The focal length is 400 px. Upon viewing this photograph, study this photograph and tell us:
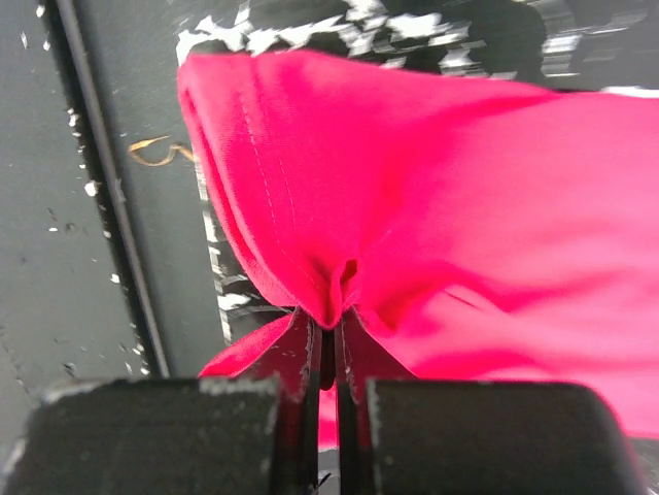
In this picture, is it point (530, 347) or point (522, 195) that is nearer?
point (522, 195)

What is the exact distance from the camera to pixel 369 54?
0.504ft

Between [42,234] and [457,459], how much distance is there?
0.645 ft

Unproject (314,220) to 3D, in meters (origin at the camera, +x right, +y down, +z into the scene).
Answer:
(-0.007, -0.012, 0.151)

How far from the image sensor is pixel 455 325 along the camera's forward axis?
0.632ft

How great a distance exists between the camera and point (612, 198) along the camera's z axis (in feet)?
0.58

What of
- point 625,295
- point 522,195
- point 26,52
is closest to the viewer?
point 26,52

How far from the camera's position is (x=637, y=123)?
16.7cm

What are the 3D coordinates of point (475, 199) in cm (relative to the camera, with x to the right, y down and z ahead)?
(6.1, -2.3, 17.4)

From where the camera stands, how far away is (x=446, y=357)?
7.90 inches

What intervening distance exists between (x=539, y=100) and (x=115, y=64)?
16.4 cm

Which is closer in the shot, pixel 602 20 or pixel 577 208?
pixel 602 20

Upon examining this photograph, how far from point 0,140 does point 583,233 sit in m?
0.25

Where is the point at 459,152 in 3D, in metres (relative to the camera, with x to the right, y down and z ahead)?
(0.052, -0.041, 0.165)

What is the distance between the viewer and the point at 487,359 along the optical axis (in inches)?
8.05

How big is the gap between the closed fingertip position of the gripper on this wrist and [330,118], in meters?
0.07

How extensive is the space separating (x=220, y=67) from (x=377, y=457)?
14.6cm

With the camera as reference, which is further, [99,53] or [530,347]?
[530,347]

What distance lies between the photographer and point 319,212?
15.2 cm

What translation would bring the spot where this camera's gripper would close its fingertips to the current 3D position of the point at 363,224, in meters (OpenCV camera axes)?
(0.014, -0.030, 0.010)

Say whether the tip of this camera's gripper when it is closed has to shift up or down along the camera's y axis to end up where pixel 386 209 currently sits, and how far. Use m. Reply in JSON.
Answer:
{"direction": "up", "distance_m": 0.037}

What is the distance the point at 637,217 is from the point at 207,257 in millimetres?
199

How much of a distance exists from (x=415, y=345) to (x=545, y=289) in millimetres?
68

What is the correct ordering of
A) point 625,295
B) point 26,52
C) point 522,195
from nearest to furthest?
point 26,52 < point 522,195 < point 625,295

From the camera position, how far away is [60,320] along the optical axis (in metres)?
0.19

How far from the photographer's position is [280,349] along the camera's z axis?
9.3cm

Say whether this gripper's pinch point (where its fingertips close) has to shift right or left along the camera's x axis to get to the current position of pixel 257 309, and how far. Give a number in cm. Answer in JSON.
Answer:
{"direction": "left", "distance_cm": 3.6}
